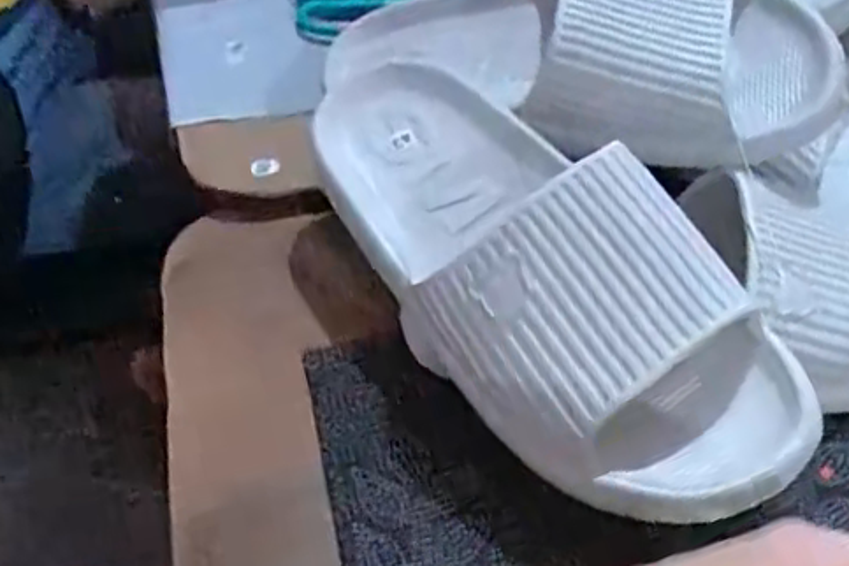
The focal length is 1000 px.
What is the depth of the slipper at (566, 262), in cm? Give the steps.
Edges: (368, 70), (746, 509)
Real size parallel to the image plane ≈ 24.0 cm
Apparent size = √((746 − 368)² + (509 − 70)²) = 579 px
Distance from the camera = focal length × real size ÷ apparent size = 1000 × 24.0 ÷ 579 = 41.5 cm
